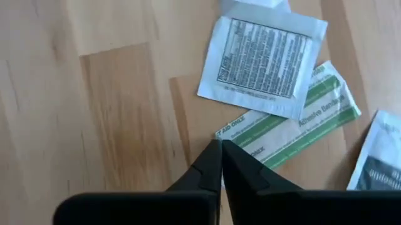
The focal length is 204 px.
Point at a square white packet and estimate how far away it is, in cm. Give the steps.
Location: (263, 59)
Opposite edges: (209, 42), (313, 67)
Size in the image = √((313 − 209)² + (67 − 42)²) = 107 px
Physical size ≈ 5.6 cm
Distance = focal length × physical size / size in the image = 204 × 5.6 / 107 = 10.7 cm
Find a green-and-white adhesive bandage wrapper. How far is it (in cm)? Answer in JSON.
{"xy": [295, 127], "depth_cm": 10.8}
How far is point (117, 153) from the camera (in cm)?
10.4
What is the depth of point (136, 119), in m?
0.103
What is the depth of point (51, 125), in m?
0.101
